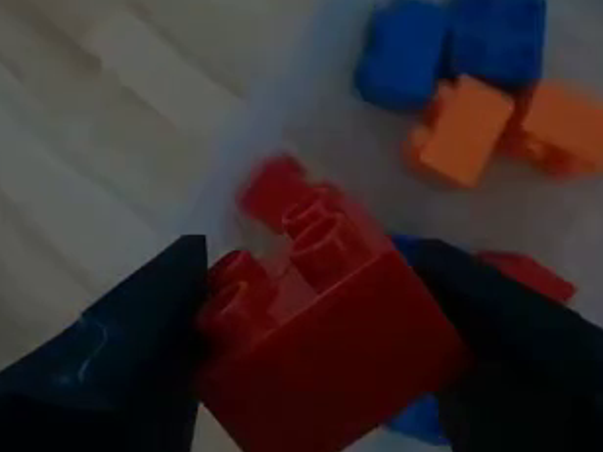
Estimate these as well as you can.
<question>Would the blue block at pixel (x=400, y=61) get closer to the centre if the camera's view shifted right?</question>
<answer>yes</answer>
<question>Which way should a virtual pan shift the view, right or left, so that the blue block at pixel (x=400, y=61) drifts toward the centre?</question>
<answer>right</answer>
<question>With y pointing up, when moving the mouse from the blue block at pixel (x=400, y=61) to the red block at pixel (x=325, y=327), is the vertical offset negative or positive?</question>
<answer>negative</answer>
